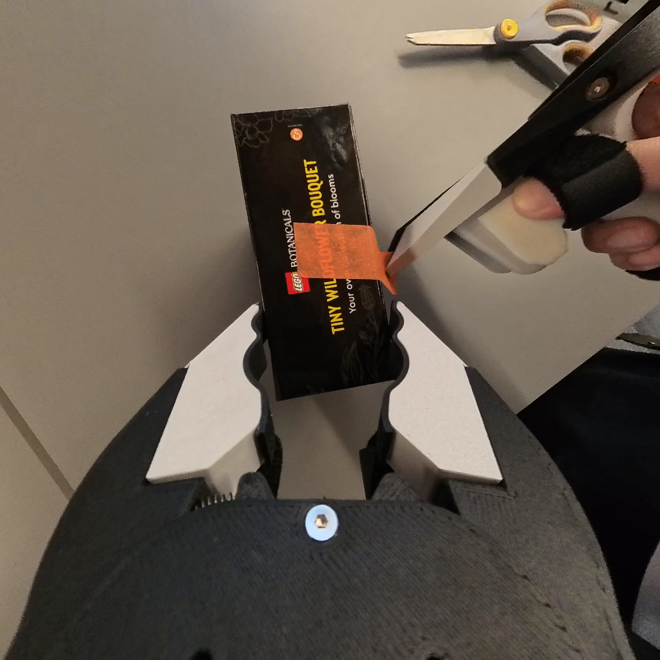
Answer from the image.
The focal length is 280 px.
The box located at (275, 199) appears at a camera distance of 13 centimetres.
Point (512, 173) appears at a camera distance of 11 centimetres.
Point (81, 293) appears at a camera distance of 22 centimetres.
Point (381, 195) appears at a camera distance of 25 centimetres.
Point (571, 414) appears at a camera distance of 25 centimetres.
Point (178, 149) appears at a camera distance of 23 centimetres.
